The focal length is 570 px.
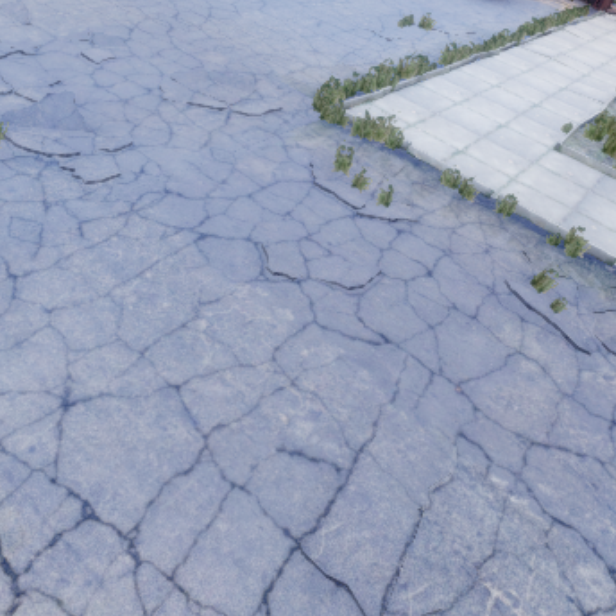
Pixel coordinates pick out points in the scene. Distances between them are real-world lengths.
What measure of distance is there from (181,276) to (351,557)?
3080 mm

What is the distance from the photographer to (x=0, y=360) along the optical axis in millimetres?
4790

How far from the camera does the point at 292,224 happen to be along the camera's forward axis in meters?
7.24

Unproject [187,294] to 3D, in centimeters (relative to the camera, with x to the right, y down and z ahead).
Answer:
(-127, -17, 591)

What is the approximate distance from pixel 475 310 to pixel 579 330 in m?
1.28

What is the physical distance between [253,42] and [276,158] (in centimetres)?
478

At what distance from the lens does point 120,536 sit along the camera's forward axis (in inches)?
165

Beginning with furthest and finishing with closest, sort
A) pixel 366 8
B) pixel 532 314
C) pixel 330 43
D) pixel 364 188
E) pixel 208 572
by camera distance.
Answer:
pixel 366 8 → pixel 330 43 → pixel 364 188 → pixel 532 314 → pixel 208 572

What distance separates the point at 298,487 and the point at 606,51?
18.7m

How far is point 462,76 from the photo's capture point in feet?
42.7

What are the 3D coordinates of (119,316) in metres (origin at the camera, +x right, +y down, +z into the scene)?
(-1.84, 0.06, 5.47)

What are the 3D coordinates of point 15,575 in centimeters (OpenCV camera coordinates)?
(-189, 168, 383)

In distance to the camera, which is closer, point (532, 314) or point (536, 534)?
point (536, 534)

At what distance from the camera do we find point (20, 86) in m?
7.84

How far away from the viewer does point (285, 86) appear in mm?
10237

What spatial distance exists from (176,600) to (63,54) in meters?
8.66

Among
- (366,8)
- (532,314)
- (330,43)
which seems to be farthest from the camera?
(366,8)

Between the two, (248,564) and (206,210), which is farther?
(206,210)

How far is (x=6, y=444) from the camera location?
434 centimetres

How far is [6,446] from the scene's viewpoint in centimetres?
433

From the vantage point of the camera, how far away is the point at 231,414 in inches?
201

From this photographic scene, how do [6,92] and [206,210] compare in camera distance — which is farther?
[6,92]

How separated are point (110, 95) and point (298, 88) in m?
3.61
